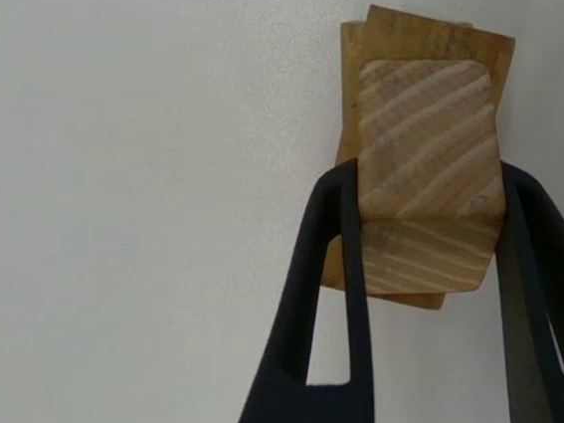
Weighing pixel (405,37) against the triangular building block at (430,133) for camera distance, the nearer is the triangular building block at (430,133).
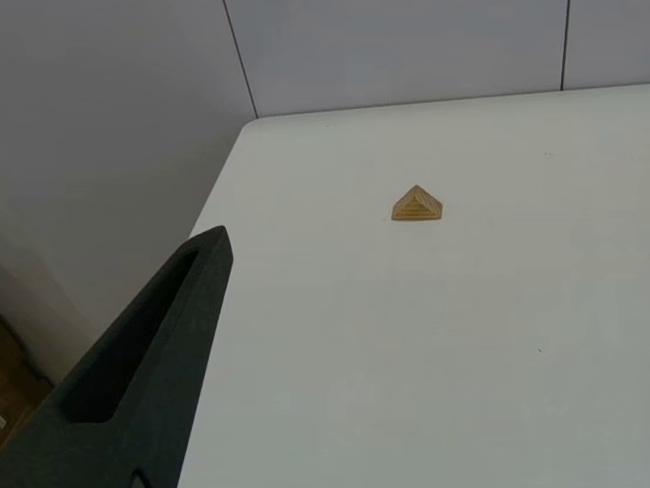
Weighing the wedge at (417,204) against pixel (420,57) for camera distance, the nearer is the wedge at (417,204).
